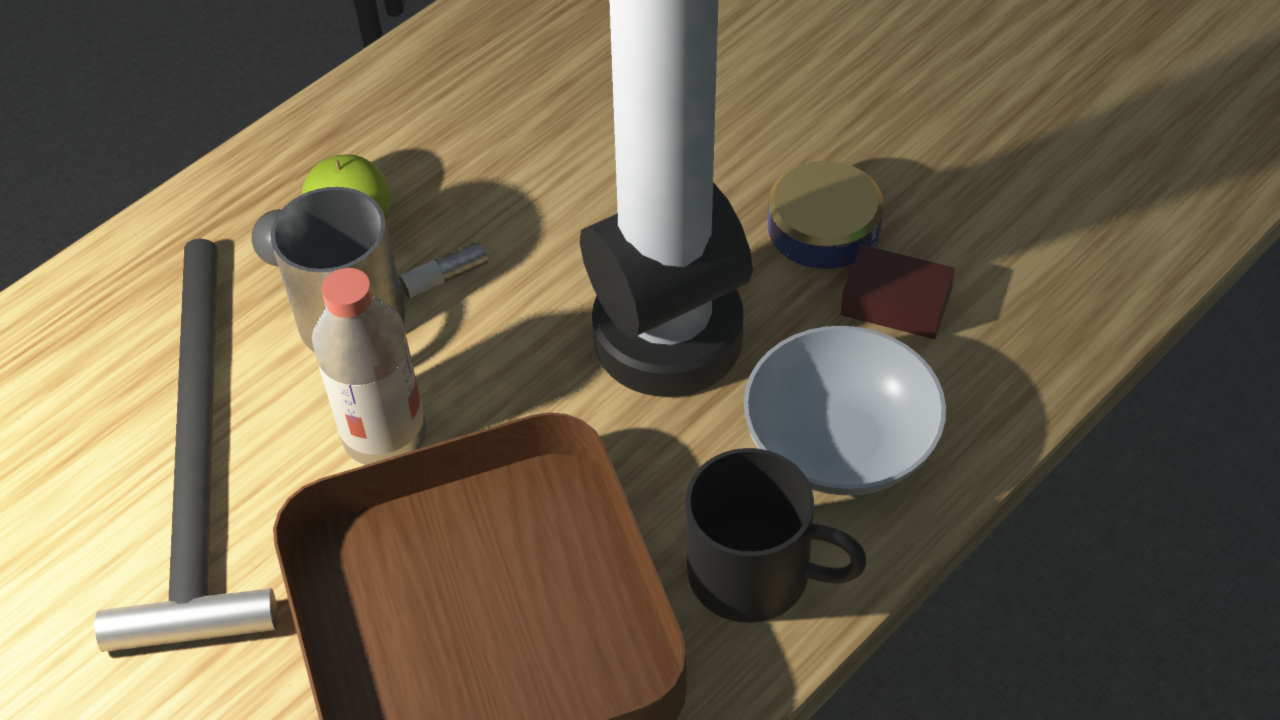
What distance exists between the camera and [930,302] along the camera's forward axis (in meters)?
1.235

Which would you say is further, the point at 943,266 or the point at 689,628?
the point at 943,266

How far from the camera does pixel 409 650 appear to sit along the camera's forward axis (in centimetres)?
110.8

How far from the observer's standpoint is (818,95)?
4.605 ft

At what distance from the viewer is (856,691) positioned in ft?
6.606

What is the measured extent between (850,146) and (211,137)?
1.482 m

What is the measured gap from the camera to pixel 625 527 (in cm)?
114.5

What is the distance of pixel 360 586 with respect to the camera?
1.138 metres

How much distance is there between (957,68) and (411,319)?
1.618ft

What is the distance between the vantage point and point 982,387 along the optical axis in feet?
4.007

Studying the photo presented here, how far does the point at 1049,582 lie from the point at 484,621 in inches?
44.98

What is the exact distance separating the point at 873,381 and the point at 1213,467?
3.688 feet

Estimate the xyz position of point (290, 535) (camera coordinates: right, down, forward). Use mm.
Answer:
(-229, 115, 1144)

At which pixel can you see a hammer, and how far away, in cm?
[191, 496], 115.8 cm

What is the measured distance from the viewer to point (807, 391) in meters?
1.215

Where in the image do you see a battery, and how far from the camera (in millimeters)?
(443, 269), 1284 millimeters

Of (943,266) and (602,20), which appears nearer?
(943,266)

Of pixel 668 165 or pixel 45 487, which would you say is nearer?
pixel 668 165

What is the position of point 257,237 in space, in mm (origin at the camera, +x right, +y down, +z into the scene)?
(-282, -90, 1285)
